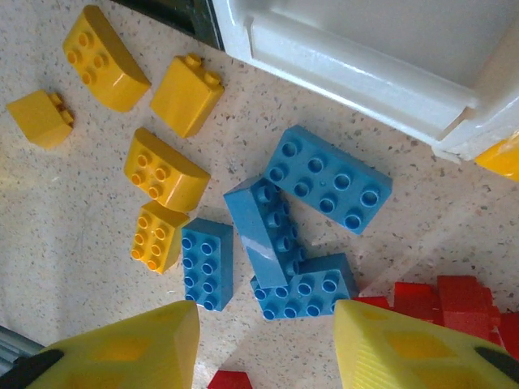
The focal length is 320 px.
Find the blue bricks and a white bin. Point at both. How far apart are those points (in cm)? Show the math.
Blue bricks: pixel (323, 178), depth ≈ 17.0 cm
White bin: pixel (357, 73), depth ≈ 12.5 cm
Gap across the image ≈ 3.9 cm
Depth gap = 17.0 - 12.5 = 4.5 cm
Straight-line distance = sqrt(gap across the image^2 + depth gap^2) = sqrt(3.9^2 + 4.5^2) = 6.0 cm
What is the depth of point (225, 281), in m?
0.232
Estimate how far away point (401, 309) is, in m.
0.170
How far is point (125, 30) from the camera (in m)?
0.208
